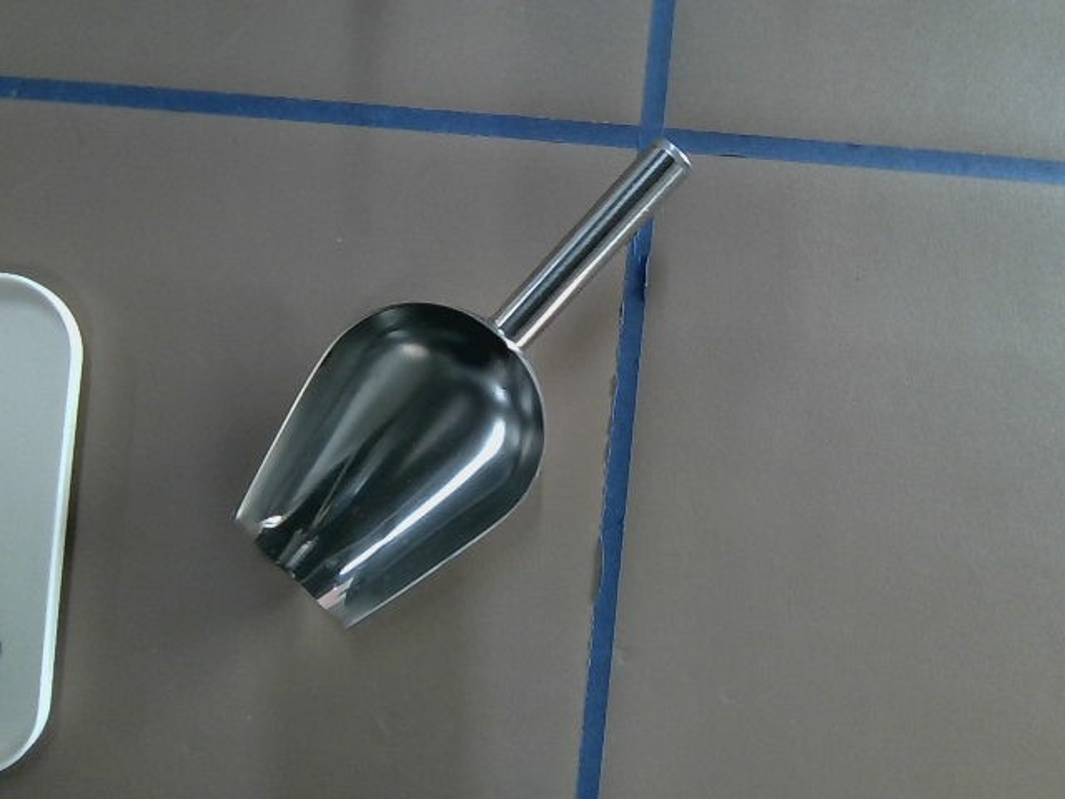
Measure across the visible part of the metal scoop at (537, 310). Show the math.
True span ≈ 23.6 cm
Endpoints: (281, 567), (688, 160)
Span in pixels = √((688 − 281)² + (567 − 160)²) = 576 px
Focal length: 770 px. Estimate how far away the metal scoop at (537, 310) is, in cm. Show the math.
Depth = focal length × true span ÷ span in pixels = 770 × 23.6 ÷ 576 = 31.5 cm
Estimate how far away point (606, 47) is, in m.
0.339
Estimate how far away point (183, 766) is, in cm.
34.7
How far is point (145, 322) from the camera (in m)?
0.346
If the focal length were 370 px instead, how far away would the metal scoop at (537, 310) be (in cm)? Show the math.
Depth = focal length × true span ÷ span in pixels = 370 × 23.6 ÷ 576 = 15.2 cm
